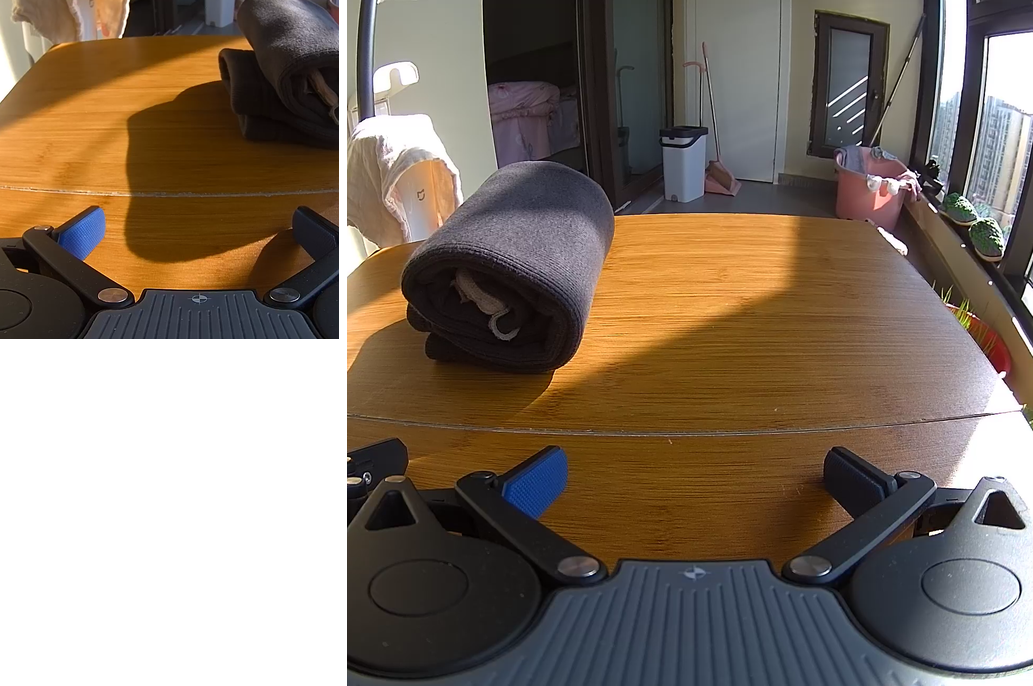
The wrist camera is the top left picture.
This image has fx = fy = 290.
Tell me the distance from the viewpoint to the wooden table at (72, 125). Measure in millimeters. about 232 mm
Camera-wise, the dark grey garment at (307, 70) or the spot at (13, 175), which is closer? the dark grey garment at (307, 70)
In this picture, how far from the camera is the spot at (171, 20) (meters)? about 1.590 m
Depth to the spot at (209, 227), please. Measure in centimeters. about 15.6 cm
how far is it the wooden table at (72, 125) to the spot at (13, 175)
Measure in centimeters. about 6.7 cm
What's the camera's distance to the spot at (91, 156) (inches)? about 8.0 in
